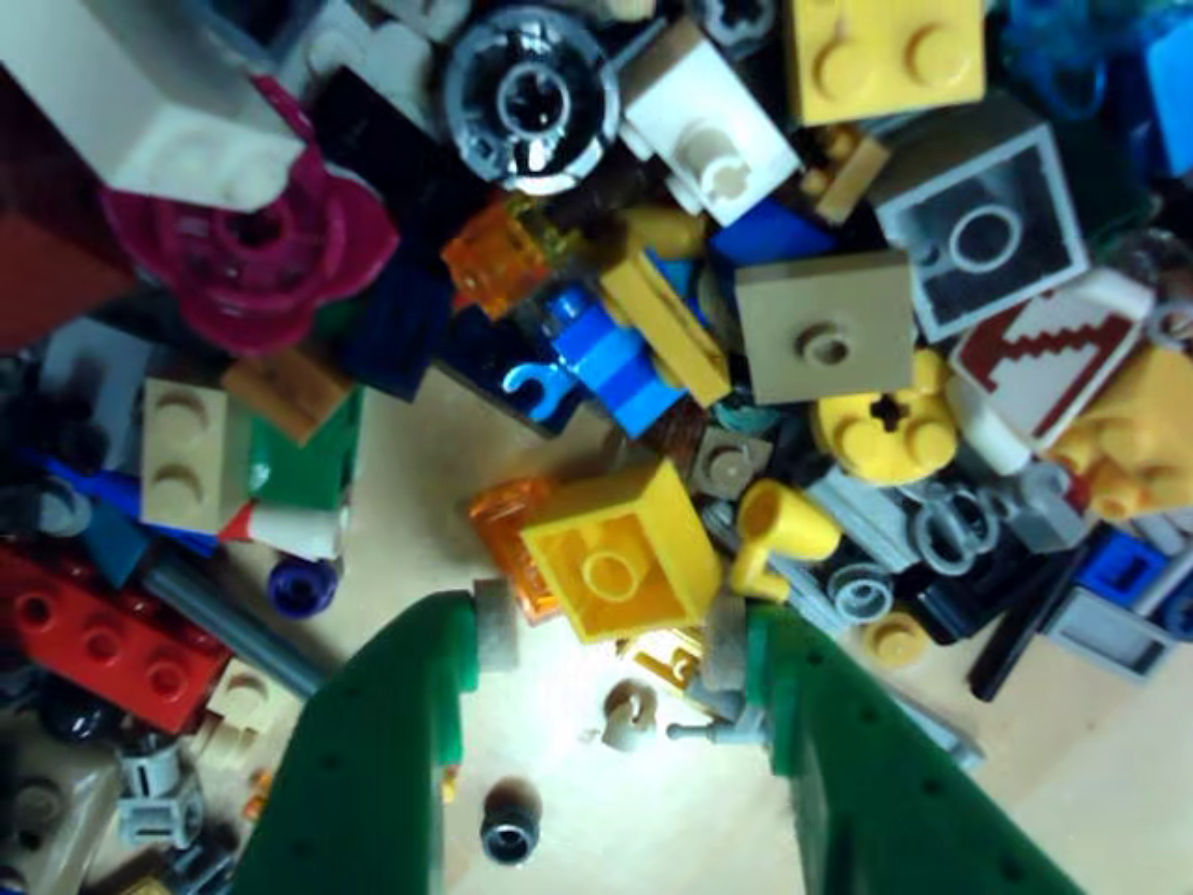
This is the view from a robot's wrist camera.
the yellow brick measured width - 2.1 centimetres
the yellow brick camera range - 8.2 centimetres
